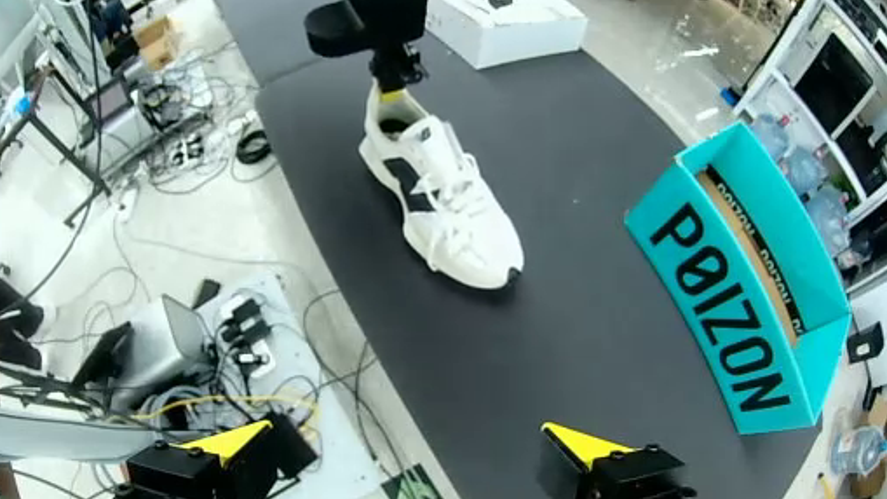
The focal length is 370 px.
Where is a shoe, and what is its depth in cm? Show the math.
Location: (453, 220)
Edge pixels: (403, 207), (477, 164)
Size in the image = sqrt((477 - 403)**2 + (207 - 164)**2) = 86 px
Physical size ~ 10.2 cm
Distance = focal length * physical size / size in the image = 370 * 10.2 / 86 = 43.9 cm
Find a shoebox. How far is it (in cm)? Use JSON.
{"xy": [494, 14], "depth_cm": 64.2}
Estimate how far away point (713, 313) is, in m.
0.37
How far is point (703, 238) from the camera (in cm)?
34.7
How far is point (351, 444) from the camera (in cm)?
101.4
